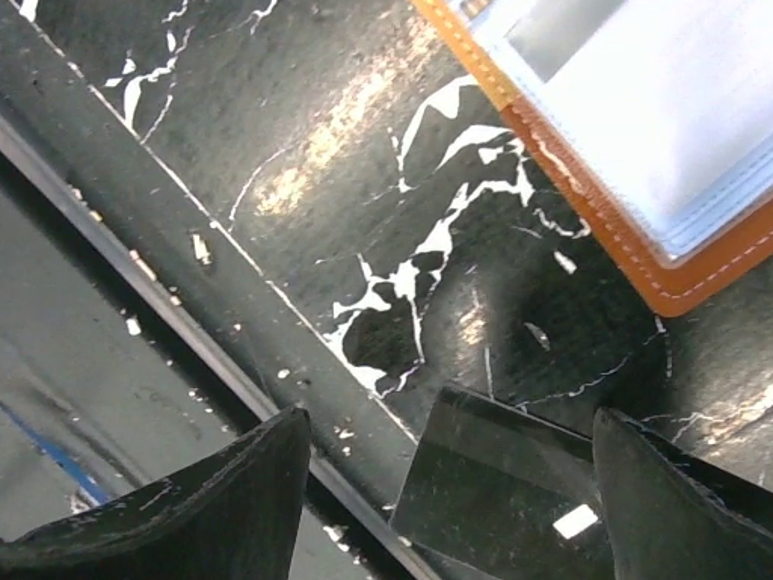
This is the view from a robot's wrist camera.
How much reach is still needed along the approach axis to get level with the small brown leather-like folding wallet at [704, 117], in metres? 0.019 metres more.
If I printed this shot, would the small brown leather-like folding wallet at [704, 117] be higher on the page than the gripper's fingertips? Yes.
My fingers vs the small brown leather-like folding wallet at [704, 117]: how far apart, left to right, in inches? Best guess: 1.8 inches to the right.
